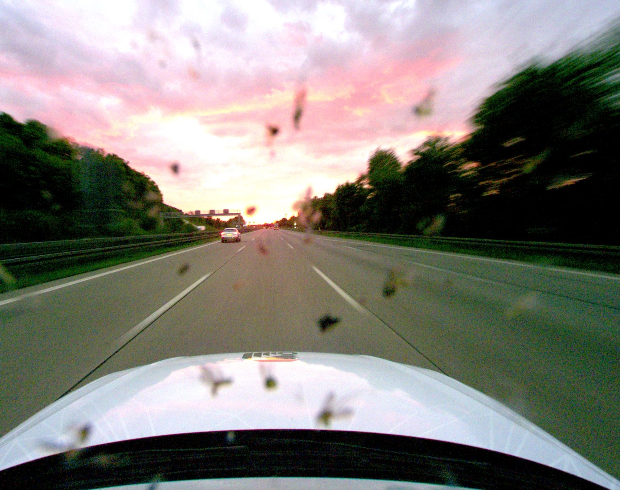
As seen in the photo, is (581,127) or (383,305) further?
(581,127)

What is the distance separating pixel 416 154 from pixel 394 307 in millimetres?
26701

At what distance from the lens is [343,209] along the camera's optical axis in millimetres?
64845

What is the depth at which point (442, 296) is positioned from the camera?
7.63 m

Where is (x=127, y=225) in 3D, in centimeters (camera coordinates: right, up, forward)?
(-1198, 126, 2064)

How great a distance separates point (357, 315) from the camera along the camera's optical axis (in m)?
6.03

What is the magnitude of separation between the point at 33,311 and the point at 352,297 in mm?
6403

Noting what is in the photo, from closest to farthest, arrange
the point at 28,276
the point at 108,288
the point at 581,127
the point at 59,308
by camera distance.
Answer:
the point at 59,308
the point at 108,288
the point at 28,276
the point at 581,127

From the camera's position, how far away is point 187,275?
10.8 metres

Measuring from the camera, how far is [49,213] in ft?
165

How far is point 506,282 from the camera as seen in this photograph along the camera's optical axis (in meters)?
9.46

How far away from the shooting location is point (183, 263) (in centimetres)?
1461

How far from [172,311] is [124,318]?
2.76ft

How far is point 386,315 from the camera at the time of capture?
6138 mm

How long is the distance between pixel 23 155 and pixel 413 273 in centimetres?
6144

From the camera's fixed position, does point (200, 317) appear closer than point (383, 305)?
Yes

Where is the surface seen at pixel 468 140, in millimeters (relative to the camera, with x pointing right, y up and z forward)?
(8525, 5681, 19565)

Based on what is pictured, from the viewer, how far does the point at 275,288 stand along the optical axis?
8.45m

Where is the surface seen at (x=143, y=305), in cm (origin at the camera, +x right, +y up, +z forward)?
(-342, -123, 659)

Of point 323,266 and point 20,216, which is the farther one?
point 20,216

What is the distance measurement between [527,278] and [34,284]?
1367 centimetres

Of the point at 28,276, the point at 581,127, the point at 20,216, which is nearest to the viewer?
the point at 28,276

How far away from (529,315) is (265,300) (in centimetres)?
459
